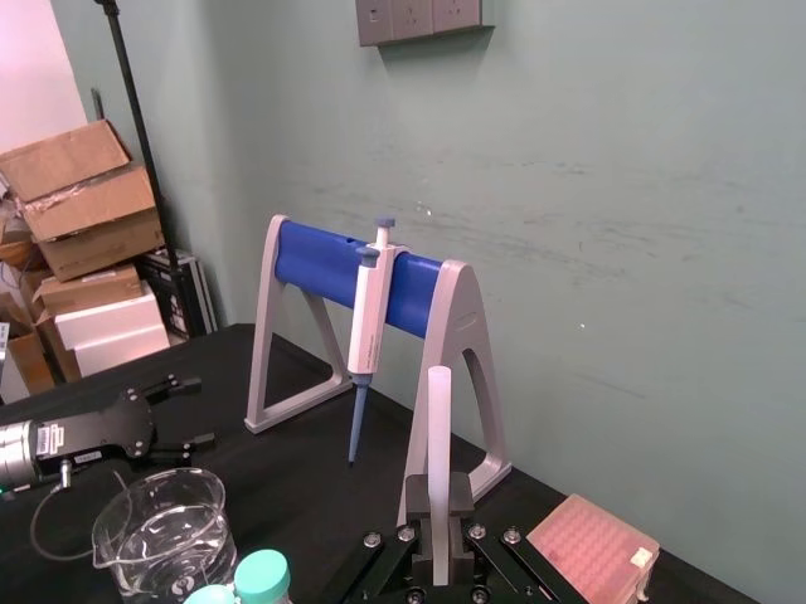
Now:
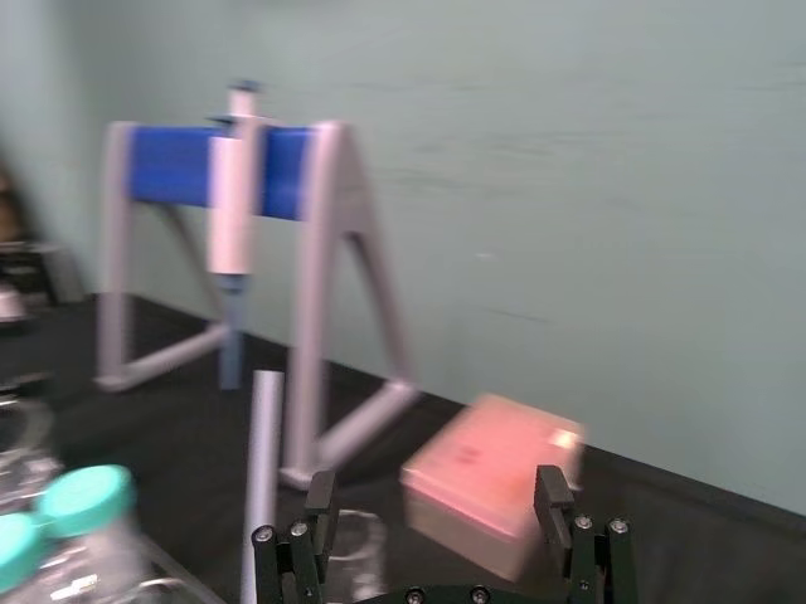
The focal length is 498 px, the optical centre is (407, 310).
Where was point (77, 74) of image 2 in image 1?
[225, 118]
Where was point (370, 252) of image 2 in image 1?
[480, 361]
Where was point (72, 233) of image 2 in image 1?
[208, 247]
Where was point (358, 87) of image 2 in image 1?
[474, 158]
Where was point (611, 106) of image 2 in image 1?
[725, 205]
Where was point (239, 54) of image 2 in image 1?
[367, 116]
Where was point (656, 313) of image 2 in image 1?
[758, 408]
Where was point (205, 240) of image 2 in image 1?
hidden
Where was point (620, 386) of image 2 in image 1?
[713, 470]
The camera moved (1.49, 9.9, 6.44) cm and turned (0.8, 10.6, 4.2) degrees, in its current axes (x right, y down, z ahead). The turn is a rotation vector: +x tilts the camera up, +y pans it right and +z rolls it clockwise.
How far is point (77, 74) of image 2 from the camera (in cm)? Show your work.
In image 1: (225, 118)
Lens distortion: small
With the camera's turn undone = (225, 118) rotated by (-0.8, -10.6, -4.2) degrees = (98, 127)
Disparity in y = 127 - 74 = 53 px
Pixels from centre = 127 - 310 = -183 px
Depth = (focal length * move down - pixels from centre * move ahead) / disparity = (498 * 9.9 - (-183) * 6.44) / 53 = (4930.2 - (-1178.52)) / 53 = 6108.72 / 53 = 115.3 cm
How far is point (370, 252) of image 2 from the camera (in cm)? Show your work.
In image 1: (480, 361)
Lens distortion: small
With the camera's turn undone = (480, 361) rotated by (-0.8, -10.6, -4.2) degrees = (391, 365)
Disparity in y = 365 - 252 = 113 px
Pixels from centre = 365 - 310 = 55 px
Depth = (focal length * move down - pixels from centre * move ahead) / disparity = (498 * 9.9 - 55 * 6.44) / 113 = (4930.2 - 354.2) / 113 = 4576 / 113 = 40.5 cm
